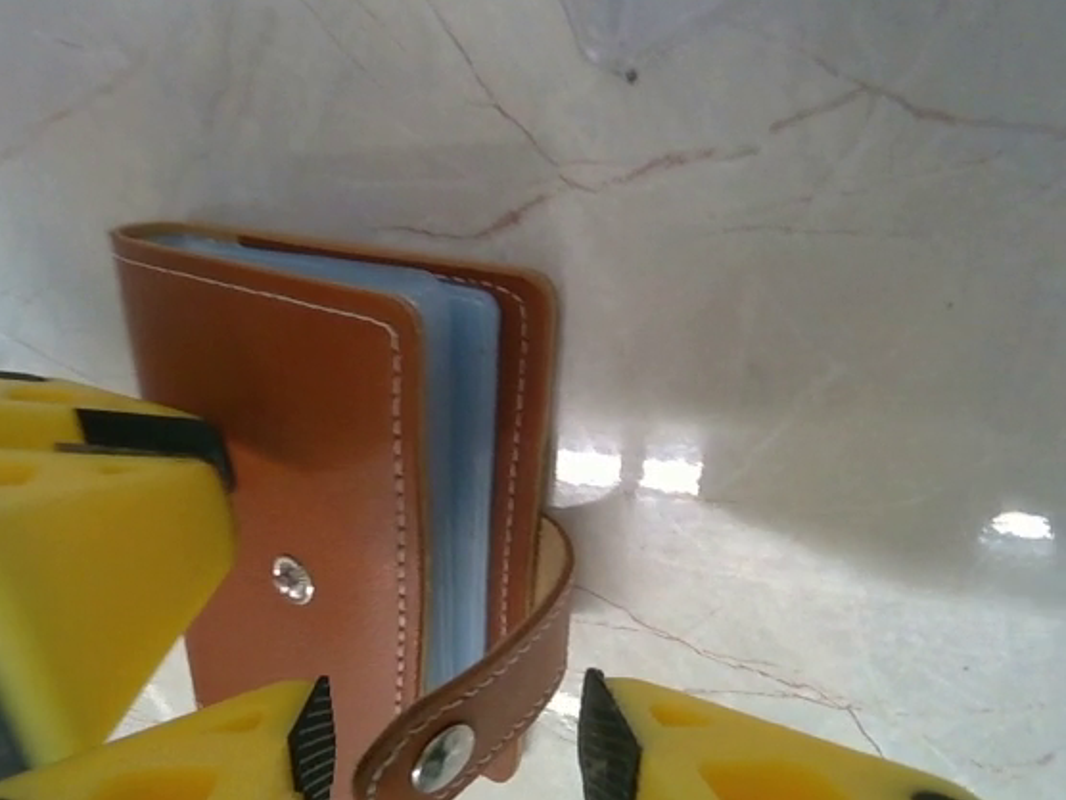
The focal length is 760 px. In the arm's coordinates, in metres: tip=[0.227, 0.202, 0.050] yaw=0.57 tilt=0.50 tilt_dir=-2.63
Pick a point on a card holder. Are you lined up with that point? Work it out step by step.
Card holder: at (305, 365)
Spot straight below the gripper: (512, 638)
Error right in the image ≈ -0.034 m
Error up in the image ≈ 0.035 m
Image right, in the arm's axes = (cos(yaw), sin(yaw)) = (cos(0.57), sin(0.57)) = (0.842, 0.540)
Image up, in the arm's axes = (-sin(yaw), cos(yaw)) = (-0.540, 0.842)
Move = error right × image right + error up × image up = -0.034 × (0.842, 0.540) + 0.035 × (-0.540, 0.842) = (-0.048, 0.011) m
New position = tip + move = (0.227, 0.202) + (-0.048, 0.011) = (0.179, 0.213) m
Length of the move = √((-0.048)² + 0.011²) = 0.049 m
Lined up (within 0.02 m)? 0.049 ≥ 0.02, so no
